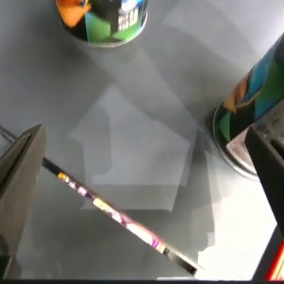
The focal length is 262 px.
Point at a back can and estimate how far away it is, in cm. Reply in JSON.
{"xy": [105, 16], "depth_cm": 16.6}
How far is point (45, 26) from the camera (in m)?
0.197
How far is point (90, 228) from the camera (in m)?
0.152
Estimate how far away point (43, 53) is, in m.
0.189
